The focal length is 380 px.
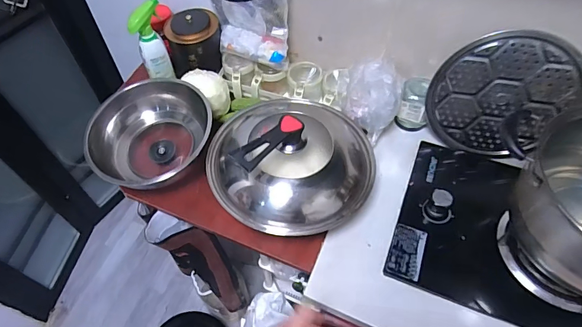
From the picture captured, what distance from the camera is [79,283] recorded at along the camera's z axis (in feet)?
4.59

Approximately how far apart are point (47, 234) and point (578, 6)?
1.63 metres

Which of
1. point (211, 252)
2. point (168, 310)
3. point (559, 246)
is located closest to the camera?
point (559, 246)

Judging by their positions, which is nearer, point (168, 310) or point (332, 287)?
point (332, 287)

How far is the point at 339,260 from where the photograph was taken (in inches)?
29.04

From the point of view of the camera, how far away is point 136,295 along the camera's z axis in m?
1.40

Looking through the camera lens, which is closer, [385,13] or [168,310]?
[385,13]

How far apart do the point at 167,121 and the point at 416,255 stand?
0.57 meters

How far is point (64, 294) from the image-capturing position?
54.33 inches

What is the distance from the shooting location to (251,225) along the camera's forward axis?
2.481ft

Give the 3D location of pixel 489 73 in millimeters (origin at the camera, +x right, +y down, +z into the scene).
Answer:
(367, -168, 762)

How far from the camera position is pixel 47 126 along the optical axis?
47.70 inches

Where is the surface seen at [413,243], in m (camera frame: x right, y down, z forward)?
(0.224, 0.148, 0.745)

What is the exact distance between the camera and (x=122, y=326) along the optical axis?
4.388ft

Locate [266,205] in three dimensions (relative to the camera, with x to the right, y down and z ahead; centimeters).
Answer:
(-4.9, 8.2, 75.5)

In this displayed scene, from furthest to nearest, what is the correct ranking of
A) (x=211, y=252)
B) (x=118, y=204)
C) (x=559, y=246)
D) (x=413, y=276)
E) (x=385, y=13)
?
(x=118, y=204) → (x=211, y=252) → (x=385, y=13) → (x=413, y=276) → (x=559, y=246)

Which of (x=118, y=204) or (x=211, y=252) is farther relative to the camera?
(x=118, y=204)

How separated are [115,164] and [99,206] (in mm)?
895

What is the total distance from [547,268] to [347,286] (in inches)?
12.20

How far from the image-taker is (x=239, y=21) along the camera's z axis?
89.5 cm

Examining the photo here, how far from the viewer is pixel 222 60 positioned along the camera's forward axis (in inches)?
37.29

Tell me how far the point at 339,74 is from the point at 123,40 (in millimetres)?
748

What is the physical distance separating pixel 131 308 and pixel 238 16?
111.0 centimetres
